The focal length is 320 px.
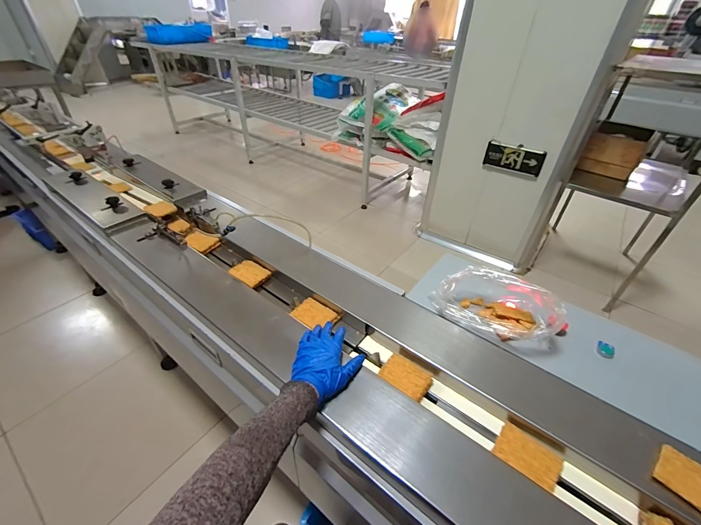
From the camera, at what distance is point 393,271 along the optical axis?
6.762ft

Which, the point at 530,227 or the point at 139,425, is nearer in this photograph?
the point at 139,425

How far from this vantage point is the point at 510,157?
1788 mm

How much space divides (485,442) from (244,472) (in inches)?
15.25

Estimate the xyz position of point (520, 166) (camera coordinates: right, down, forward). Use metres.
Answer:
(0.969, -0.542, 1.791)

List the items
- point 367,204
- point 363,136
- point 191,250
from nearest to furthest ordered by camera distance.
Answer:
point 191,250 < point 363,136 < point 367,204

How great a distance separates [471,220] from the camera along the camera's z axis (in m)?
2.12

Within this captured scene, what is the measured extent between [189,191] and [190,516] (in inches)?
40.51

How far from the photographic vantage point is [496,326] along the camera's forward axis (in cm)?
66.3

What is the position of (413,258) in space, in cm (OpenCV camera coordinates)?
(44.6, -2.7, 222.4)

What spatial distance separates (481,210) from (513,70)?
782mm

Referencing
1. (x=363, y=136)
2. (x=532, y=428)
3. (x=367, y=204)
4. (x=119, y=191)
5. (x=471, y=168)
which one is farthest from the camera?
(x=367, y=204)

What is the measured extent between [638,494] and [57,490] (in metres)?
1.81

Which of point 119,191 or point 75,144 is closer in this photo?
point 119,191

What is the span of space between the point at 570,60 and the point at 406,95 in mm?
1345

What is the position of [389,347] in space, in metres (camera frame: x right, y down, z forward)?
(0.084, 0.180, 0.672)

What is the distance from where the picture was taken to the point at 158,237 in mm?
914

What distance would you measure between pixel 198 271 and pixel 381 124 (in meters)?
1.85

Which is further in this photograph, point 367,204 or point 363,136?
point 367,204

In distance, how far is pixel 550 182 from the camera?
5.753 ft

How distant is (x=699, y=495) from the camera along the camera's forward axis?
1.456 ft

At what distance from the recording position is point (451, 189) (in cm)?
209.5

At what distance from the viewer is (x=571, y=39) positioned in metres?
1.40
